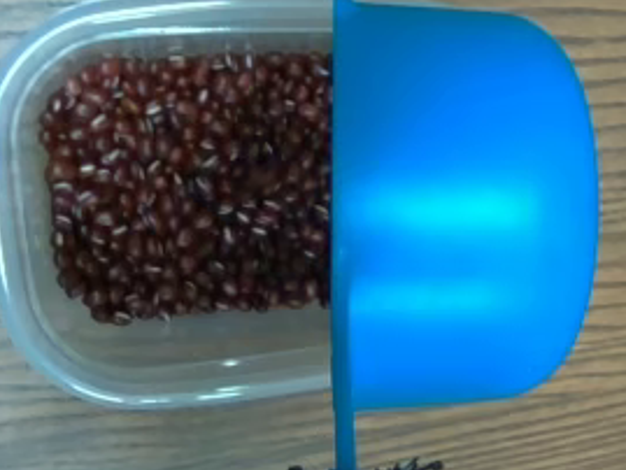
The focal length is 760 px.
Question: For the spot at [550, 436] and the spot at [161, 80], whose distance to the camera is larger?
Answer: the spot at [550, 436]

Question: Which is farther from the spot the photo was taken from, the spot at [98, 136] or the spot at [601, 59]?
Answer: the spot at [601, 59]

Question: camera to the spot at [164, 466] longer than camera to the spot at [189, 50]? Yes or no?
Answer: yes

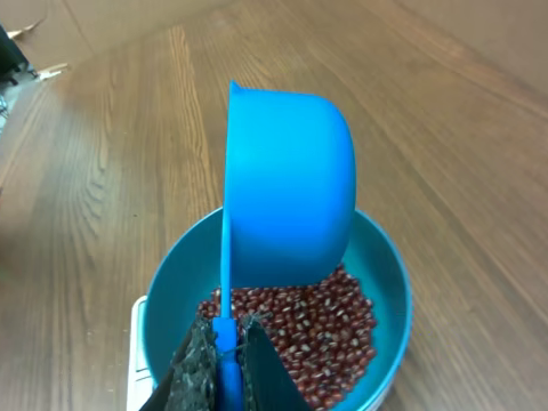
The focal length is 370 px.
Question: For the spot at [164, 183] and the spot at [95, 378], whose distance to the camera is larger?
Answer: the spot at [164, 183]

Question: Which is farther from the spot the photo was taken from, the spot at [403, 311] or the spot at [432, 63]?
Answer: the spot at [432, 63]

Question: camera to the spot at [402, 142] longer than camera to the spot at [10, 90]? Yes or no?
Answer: no

